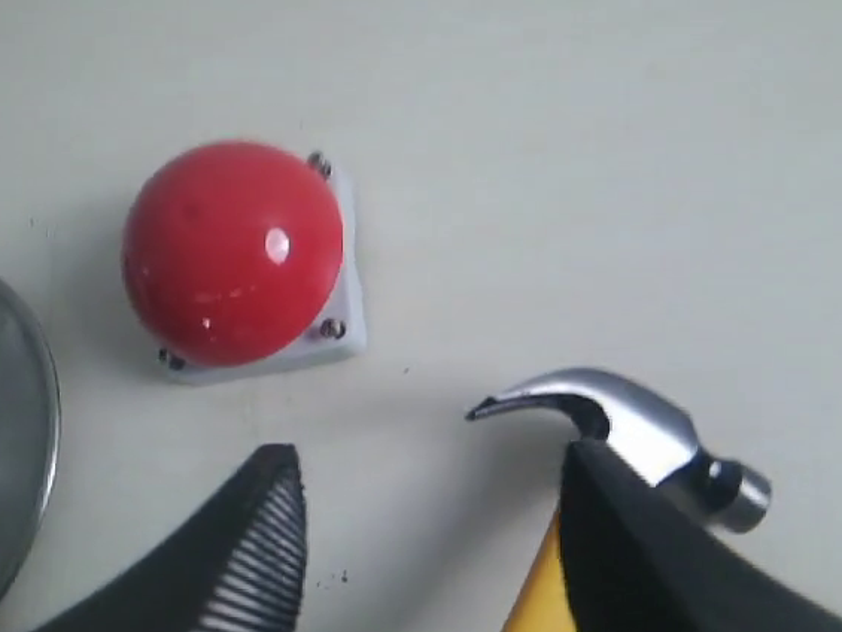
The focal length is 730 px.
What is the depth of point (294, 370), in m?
0.320
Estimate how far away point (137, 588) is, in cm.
7.6
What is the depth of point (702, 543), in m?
0.085
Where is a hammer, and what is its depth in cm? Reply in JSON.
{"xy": [647, 431], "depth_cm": 24.3}
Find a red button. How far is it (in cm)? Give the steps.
Location: (234, 249)
Endpoints: (232, 142), (232, 364)
Size in the image = 364 - 142 = 222 px
Physical size ≈ 8.4 cm
Distance from the camera = focal length * physical size / size in the image = 730 * 8.4 / 222 = 27.6 cm
